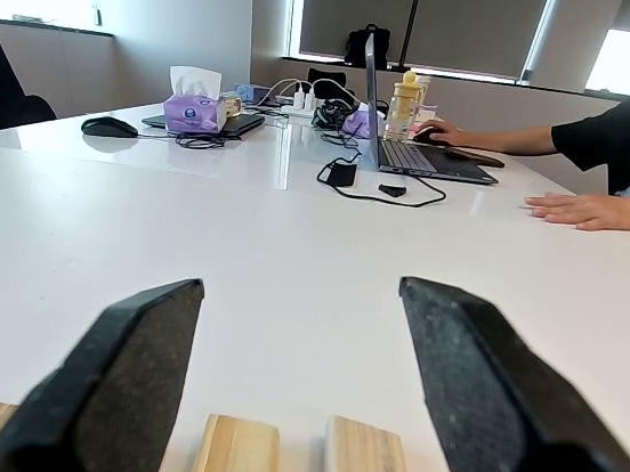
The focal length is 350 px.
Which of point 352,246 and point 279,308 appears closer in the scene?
point 279,308

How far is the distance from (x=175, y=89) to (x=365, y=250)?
0.635m

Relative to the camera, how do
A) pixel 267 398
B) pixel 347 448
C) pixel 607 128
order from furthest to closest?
pixel 607 128
pixel 267 398
pixel 347 448

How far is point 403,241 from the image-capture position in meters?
0.414

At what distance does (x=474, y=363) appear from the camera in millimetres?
62

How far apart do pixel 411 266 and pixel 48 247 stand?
0.344 meters

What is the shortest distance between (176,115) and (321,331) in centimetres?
67.9

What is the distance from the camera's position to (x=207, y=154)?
660mm

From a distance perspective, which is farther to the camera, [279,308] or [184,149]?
[184,149]

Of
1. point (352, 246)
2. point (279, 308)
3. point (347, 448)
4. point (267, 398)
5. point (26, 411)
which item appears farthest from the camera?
point (352, 246)

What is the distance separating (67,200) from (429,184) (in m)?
0.565

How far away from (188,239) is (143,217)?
0.248ft

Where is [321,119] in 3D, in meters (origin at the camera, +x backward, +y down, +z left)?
(-1.065, -0.345, -0.019)

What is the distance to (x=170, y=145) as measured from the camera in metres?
0.691

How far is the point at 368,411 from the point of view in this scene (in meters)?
0.194

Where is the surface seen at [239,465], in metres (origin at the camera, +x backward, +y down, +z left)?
(-0.137, 0.096, 0.032)

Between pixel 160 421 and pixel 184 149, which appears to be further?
pixel 184 149

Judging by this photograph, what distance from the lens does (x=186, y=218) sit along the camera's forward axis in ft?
1.317

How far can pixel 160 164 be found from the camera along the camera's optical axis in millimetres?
567

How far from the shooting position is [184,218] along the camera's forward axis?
0.401m

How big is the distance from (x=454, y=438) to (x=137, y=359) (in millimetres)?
65

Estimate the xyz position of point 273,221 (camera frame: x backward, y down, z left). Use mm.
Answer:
(-422, -17, 51)

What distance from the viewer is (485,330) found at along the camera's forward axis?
6.4 centimetres
